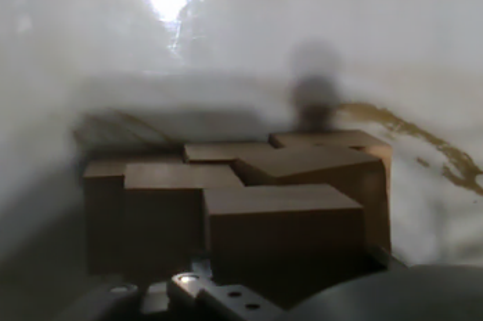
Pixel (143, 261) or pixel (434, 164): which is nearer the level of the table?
Pixel (434, 164).
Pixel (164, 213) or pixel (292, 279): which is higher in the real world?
Pixel (292, 279).
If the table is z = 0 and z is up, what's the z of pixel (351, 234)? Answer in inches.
6.6 inches.
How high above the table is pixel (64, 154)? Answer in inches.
0.0 inches.
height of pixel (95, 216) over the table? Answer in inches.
2.1 inches.
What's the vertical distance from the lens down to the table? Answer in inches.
13.3 inches.
